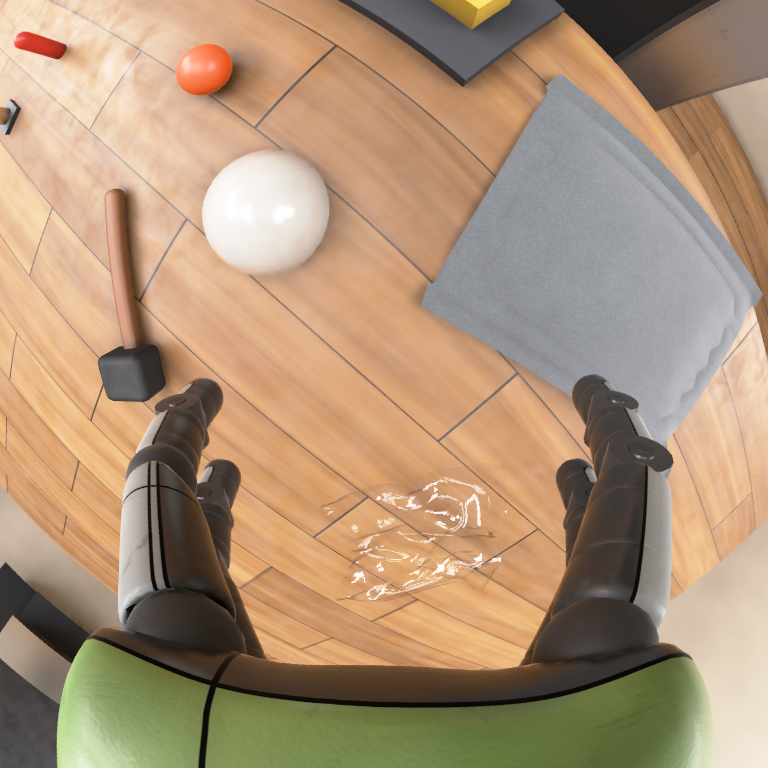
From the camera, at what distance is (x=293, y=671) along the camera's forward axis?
31 millimetres

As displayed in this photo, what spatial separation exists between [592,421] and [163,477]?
0.372 ft

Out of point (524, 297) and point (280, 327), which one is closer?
point (524, 297)

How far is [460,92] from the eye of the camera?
7.81 inches

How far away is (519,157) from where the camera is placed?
0.695 feet

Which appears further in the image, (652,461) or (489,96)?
(489,96)

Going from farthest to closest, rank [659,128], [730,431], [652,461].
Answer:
[730,431] > [659,128] > [652,461]

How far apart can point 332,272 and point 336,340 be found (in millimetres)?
53

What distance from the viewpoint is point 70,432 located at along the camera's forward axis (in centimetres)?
34.0

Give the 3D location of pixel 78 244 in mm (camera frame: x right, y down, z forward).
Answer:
(-299, -136, 249)

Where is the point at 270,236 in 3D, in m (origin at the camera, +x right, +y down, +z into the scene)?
(-0.073, -0.094, 0.212)

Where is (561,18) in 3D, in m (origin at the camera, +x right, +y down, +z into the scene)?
(0.141, -0.291, 0.158)

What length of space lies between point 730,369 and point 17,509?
1.974 metres

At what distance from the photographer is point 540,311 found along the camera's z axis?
25.3 centimetres

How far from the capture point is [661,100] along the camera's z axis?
8.14 inches

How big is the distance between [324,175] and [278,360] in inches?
5.88

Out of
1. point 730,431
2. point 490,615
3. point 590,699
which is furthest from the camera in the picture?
point 490,615

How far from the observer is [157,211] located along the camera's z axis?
0.786 feet

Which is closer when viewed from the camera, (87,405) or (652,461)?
(652,461)

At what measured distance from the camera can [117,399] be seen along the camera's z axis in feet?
0.880

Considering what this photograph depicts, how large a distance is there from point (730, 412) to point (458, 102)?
0.426m

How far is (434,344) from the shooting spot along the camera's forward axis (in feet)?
0.907

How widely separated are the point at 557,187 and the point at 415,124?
0.111 m
